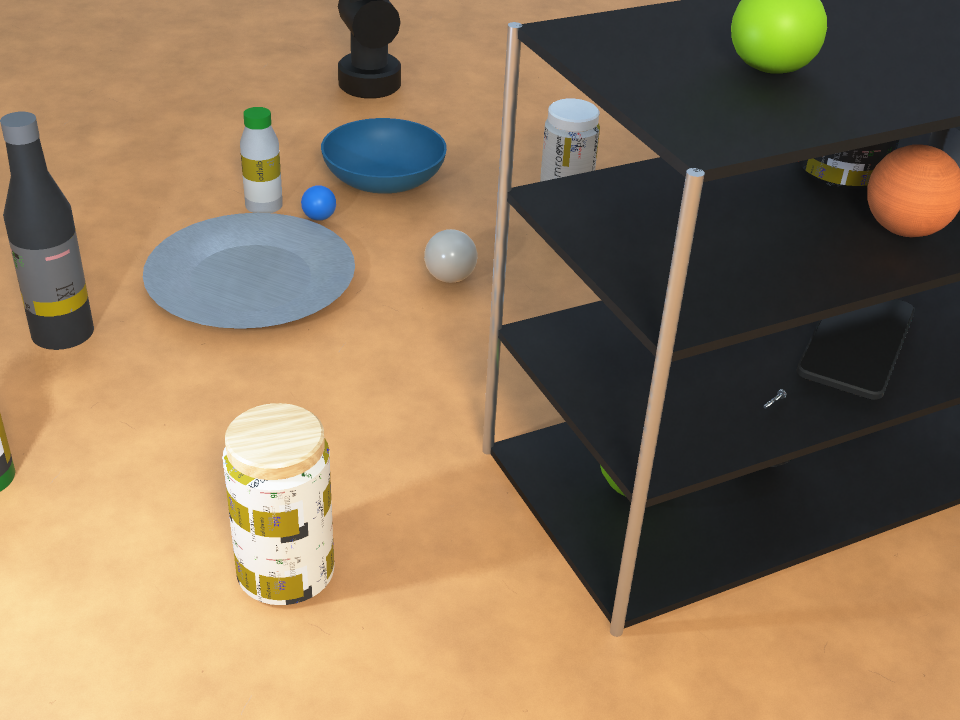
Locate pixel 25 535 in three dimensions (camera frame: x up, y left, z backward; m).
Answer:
(-0.143, 0.369, -0.978)

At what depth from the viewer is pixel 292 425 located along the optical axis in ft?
2.872

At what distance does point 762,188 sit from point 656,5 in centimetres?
16.5

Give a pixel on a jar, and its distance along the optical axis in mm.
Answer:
(279, 503), 859 mm

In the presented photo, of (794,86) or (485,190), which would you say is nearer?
(794,86)

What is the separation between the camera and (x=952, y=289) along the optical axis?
107.3 cm

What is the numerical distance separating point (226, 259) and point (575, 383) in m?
0.517

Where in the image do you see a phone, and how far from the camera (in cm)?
(857, 348), 98.3 cm

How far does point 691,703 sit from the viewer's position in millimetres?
876

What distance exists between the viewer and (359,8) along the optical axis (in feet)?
5.112

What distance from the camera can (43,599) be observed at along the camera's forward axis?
926 mm

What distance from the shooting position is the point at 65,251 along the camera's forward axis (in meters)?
1.118

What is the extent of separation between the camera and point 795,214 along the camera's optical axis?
90.8 cm

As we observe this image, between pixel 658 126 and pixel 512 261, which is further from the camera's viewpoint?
pixel 512 261

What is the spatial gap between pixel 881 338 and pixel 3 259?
898mm

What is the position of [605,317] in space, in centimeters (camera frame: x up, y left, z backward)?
(3.6, -10.6, -101.6)

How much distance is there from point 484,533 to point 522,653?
0.126m

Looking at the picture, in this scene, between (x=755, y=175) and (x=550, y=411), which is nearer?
(x=755, y=175)

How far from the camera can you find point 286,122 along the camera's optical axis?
5.152 feet
